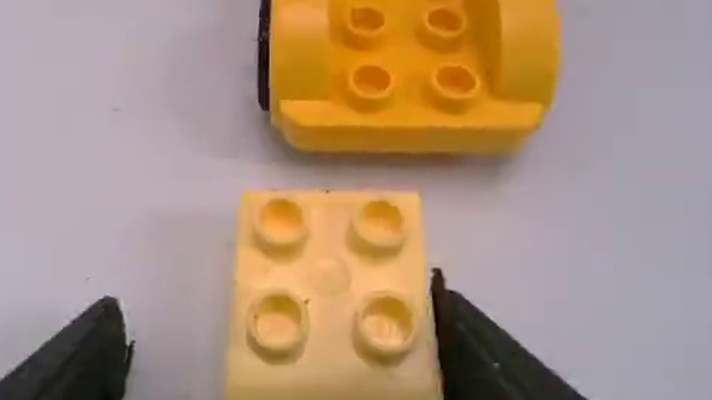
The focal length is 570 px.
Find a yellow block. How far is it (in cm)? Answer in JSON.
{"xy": [331, 353], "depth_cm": 8.5}
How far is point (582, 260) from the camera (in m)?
0.113
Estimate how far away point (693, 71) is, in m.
0.140
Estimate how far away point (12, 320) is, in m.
0.110
